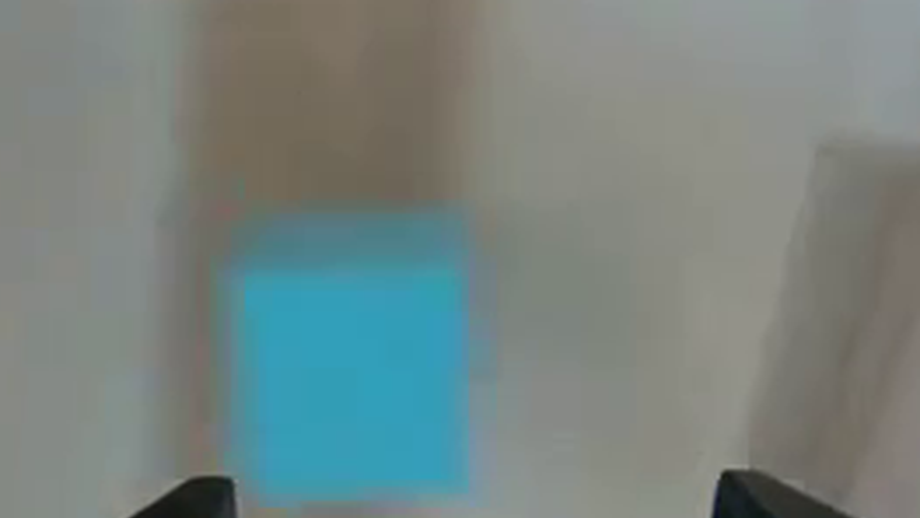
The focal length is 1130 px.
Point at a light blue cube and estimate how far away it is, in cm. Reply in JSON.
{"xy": [355, 362], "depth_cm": 14.0}
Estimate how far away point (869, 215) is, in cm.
16.5
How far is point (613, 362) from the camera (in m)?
0.173
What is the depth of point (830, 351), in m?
0.172
